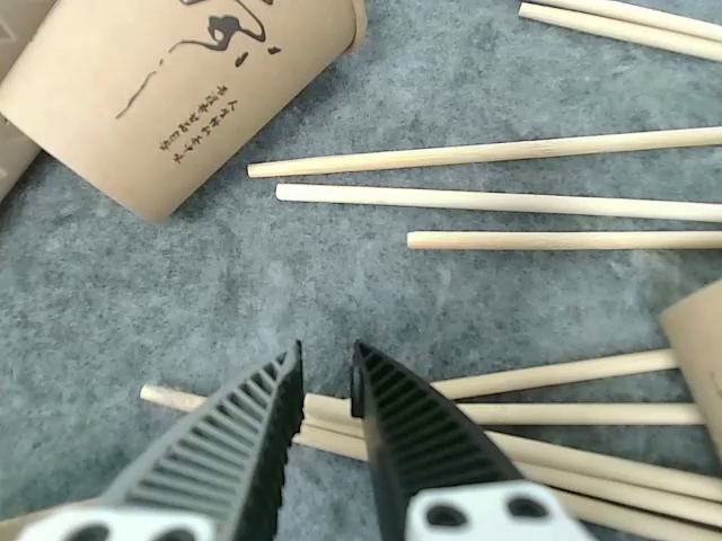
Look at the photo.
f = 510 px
Estimate the camera's range to the cup at column 169, row 90. Answer in centimetres. A rough figure will do. Answer in JSON.
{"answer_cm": 13}
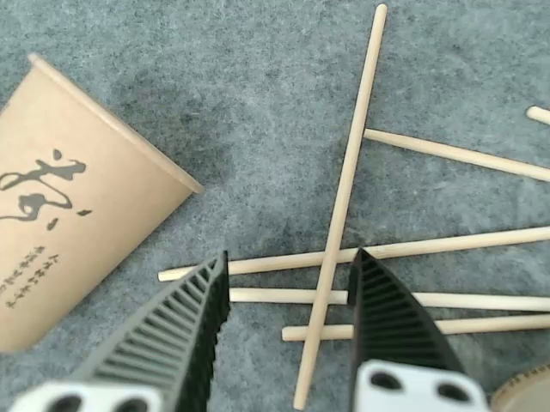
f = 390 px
Estimate the camera's range to point column 177, row 378. Answer in centimetres. A rough figure will do. Answer in JSON.
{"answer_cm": 8}
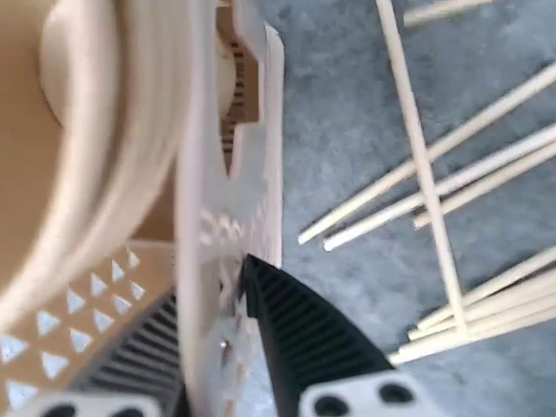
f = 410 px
Estimate the camera's range to point column 512, row 242. Answer in centimetres. A rough figure will do. Answer in JSON.
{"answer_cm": 20}
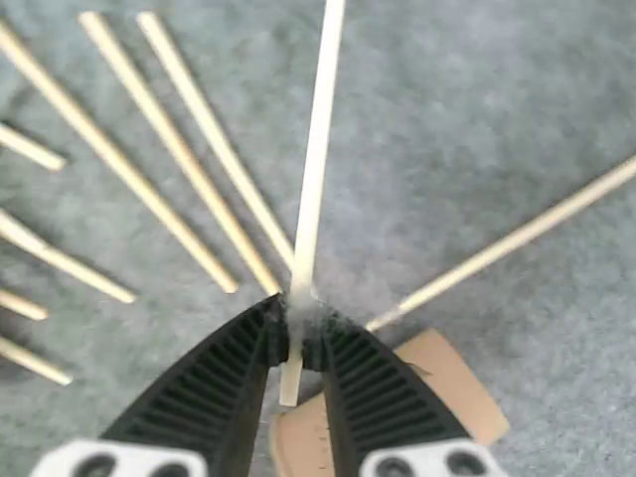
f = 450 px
Estimate the camera's range to point column 572, row 185. Answer in centimetres. A rough figure will do. Answer in JSON.
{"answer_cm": 21}
